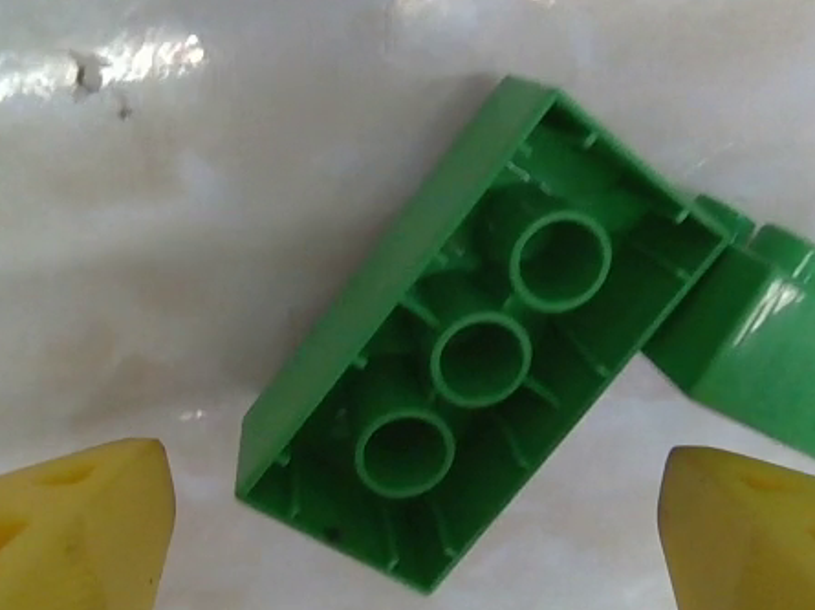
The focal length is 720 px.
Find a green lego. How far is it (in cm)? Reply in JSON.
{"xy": [543, 251], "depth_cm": 9.6}
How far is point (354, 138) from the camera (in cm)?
10.3
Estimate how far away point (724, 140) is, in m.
0.11
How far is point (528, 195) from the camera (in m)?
0.09
